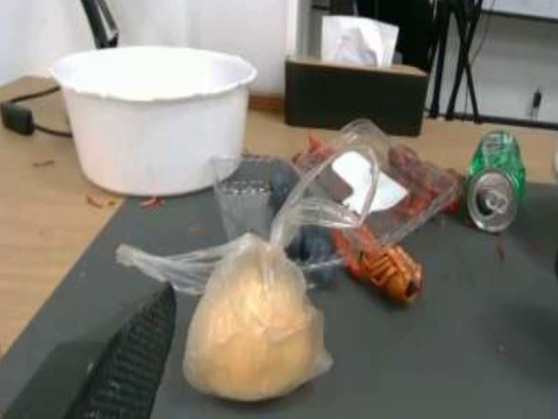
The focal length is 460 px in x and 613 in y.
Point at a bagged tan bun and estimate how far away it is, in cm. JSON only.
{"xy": [255, 335], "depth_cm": 27.1}
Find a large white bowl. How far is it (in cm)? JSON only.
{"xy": [154, 110], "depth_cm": 45.5}
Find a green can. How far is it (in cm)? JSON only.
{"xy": [495, 180], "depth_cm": 49.7}
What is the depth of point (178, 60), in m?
0.639
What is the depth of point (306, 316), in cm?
28.7
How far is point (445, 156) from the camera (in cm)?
70.5
